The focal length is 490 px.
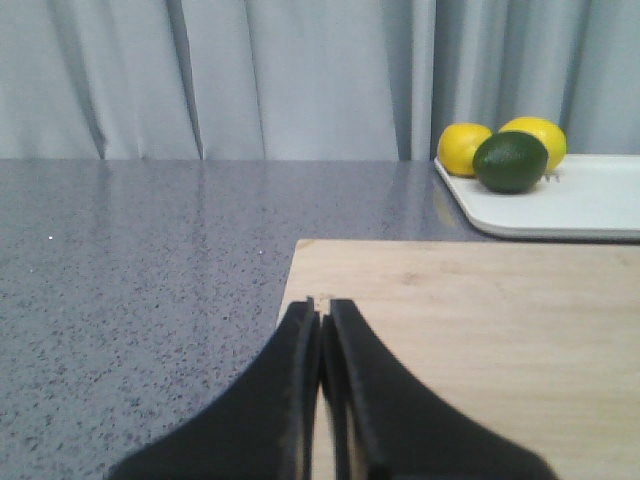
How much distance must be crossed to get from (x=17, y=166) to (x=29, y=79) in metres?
0.117

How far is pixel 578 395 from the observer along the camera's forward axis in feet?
0.721

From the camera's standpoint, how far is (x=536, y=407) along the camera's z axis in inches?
8.41

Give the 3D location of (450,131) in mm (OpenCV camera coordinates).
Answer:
(159, -106, 602)

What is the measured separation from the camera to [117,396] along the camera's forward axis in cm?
24.0

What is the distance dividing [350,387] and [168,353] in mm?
219

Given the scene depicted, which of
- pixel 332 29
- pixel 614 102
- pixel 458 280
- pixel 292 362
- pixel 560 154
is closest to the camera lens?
pixel 292 362

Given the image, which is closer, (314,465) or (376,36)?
(314,465)

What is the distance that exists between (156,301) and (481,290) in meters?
0.211

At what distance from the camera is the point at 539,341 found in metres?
0.257

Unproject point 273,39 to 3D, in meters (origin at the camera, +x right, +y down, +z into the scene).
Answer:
(-0.061, -0.231, 0.638)

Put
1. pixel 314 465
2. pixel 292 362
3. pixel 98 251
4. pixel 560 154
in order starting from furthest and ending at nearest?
pixel 560 154, pixel 98 251, pixel 314 465, pixel 292 362

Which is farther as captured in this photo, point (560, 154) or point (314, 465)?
point (560, 154)

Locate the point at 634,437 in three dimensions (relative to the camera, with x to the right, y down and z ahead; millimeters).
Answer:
(126, 88, 197)

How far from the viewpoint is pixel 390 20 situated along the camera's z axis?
2.083 feet

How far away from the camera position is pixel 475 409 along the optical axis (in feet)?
0.696

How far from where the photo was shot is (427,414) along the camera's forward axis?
70 millimetres

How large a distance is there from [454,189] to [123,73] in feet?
1.487

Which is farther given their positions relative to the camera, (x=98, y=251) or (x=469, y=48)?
(x=469, y=48)

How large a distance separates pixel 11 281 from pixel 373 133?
0.469m

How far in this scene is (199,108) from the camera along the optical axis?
0.663 meters

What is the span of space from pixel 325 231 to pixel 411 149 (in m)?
0.308

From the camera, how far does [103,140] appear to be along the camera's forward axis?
2.273 feet
